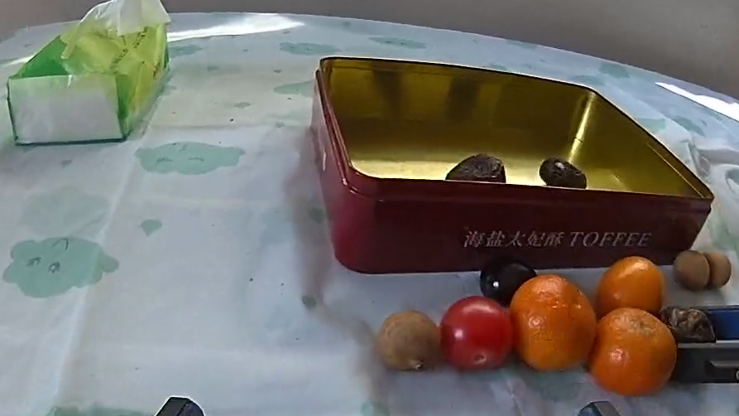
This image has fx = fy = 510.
**Question:** Which object is larger in real-world size, the small brown fruit @ (406, 339) or the green tissue pack?
**Answer:** green tissue pack

**Question:** In comparison with the green tissue pack, is the small brown fruit @ (406, 339) positioned left or right in the photo?
**Answer:** right

**Question:** For a robot that picked up the red tomato @ (475, 328), which way would it carry it to reach the green tissue pack, left or right in the frame?
**Answer:** left

**Question:** Would you say the small brown fruit @ (406, 339) is closer to the viewer than the green tissue pack, or farther from the viewer?
**Answer:** closer

**Question:** For moving the green tissue pack to the red tomato @ (475, 328), state the direction in the image: up or down.
**Answer:** down

**Question:** Assuming the green tissue pack stays put, should the small brown fruit @ (406, 339) be carried down or up in the picture to reach it?
**Answer:** up

**Question:** The gripper's maximum opening is 1 centimetre. Is the red tomato @ (475, 328) too wide to go between the fingers? (yes/no)
**Answer:** Yes.

